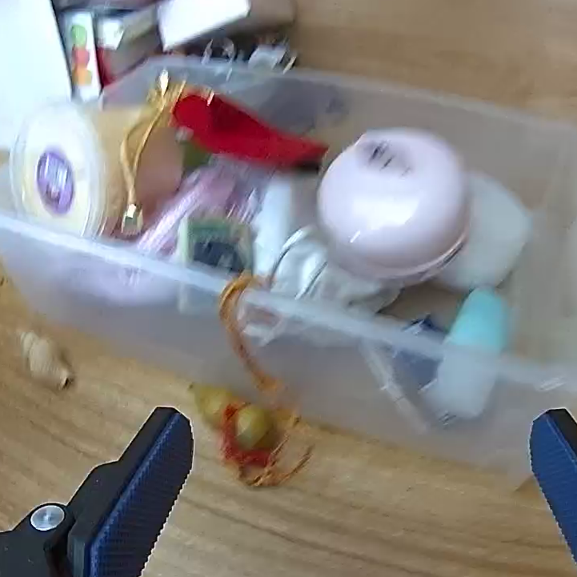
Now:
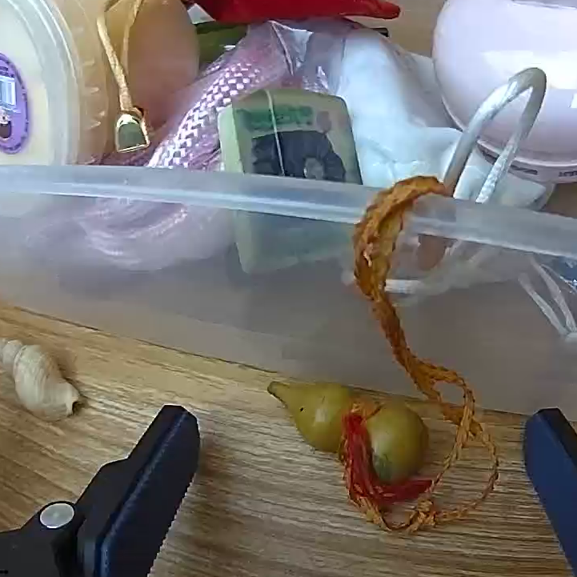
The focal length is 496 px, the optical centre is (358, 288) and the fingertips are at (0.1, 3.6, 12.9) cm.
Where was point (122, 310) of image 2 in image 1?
[109, 326]
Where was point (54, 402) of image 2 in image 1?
[53, 375]
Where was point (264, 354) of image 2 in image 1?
[192, 368]
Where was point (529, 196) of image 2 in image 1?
[367, 291]
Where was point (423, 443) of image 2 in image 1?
[271, 431]
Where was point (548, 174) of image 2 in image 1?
[382, 277]
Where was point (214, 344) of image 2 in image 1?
[162, 356]
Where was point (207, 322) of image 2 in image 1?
[159, 339]
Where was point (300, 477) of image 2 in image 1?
[200, 444]
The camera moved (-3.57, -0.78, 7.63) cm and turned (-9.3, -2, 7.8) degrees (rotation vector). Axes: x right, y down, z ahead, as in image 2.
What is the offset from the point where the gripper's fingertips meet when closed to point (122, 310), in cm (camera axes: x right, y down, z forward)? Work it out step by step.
Same point in image 1: (109, 326)
Lens distortion: too large to triangulate
Depth ≈ 12.3 cm
Right of the camera ≈ -6.4 cm
Down from the camera ≈ 0.6 cm
From the fingertips = (right, down, depth) - fingertips = (-6.4, 0.6, 12.3) - (0.1, 3.6, 12.9) = (-6.5, -3.0, -0.6) cm
Between the fingers? no
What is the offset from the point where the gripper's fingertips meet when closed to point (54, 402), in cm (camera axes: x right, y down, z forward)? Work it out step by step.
Same point in image 1: (53, 375)
Lens distortion: too large to triangulate
Depth ≈ 12.2 cm
Right of the camera ≈ -8.9 cm
Down from the camera ≈ 3.4 cm
From the fingertips = (right, down, depth) - fingertips = (-8.9, 3.4, 12.2) - (0.1, 3.6, 12.9) = (-9.0, -0.2, -0.7) cm
Between the fingers? no
